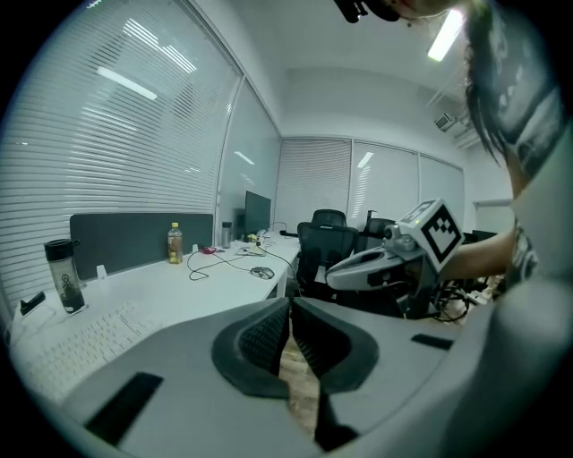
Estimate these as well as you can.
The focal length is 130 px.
Out of the spot at <296, 117> and the spot at <172, 165>, closest to the camera is the spot at <172, 165>.
Seen from the camera, the spot at <342, 112> lies at a depth of 1.80 meters.
The camera is separated from the spot at <389, 194> by 1.77 meters.
